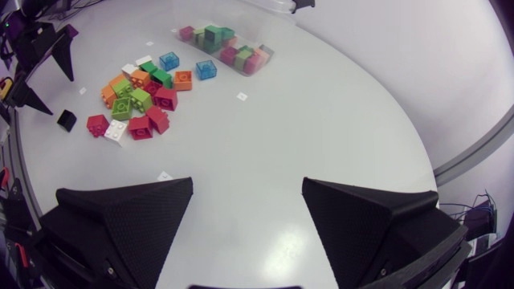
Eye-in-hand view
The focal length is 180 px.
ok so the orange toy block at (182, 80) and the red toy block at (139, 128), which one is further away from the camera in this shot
the orange toy block
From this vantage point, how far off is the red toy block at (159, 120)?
24 centimeters
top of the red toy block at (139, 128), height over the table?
3 centimeters
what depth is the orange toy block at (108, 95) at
23 centimeters
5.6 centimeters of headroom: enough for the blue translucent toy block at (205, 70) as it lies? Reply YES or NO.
YES
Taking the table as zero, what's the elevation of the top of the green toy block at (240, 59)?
6 centimeters
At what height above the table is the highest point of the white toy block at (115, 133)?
2 centimeters
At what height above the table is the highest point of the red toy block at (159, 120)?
3 centimeters
